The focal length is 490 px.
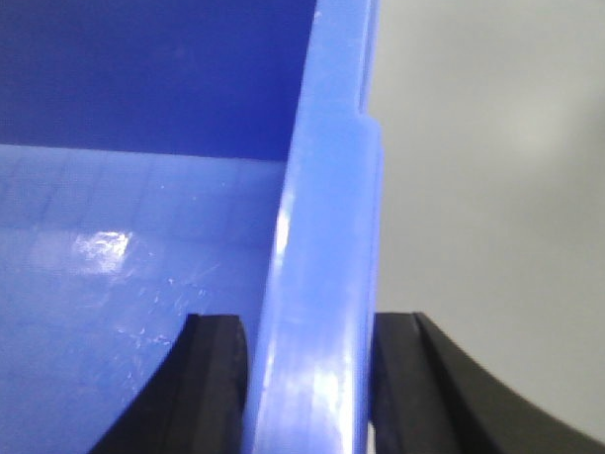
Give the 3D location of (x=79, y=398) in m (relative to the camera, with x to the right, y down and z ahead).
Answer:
(-0.117, 0.090, 0.261)

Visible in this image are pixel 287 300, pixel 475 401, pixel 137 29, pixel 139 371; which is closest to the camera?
pixel 475 401

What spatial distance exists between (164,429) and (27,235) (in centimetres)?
27.8

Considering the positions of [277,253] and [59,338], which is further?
[59,338]

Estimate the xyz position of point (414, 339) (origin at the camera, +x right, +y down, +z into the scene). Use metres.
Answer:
(0.023, 0.023, 0.101)

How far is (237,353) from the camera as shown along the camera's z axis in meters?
0.10

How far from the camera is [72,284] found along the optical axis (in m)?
0.28

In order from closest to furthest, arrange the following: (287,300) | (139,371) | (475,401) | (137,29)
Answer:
(475,401), (287,300), (137,29), (139,371)

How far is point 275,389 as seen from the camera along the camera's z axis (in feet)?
0.30

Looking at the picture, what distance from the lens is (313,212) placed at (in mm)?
111

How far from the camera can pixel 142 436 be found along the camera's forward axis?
0.242 ft

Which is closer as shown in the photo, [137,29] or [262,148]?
[137,29]

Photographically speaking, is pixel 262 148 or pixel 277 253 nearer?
pixel 277 253

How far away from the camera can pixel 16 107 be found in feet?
0.96

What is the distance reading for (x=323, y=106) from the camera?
0.11 m

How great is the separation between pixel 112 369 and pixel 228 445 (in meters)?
0.21

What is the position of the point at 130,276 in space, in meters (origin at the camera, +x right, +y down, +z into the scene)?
(-0.097, 0.028, 0.278)

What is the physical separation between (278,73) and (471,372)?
0.19 meters

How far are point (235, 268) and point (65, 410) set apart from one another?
114mm

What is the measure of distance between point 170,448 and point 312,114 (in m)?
0.07

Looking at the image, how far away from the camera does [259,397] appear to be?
9.0 cm

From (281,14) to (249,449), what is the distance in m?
0.17

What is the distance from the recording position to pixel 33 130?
0.31m
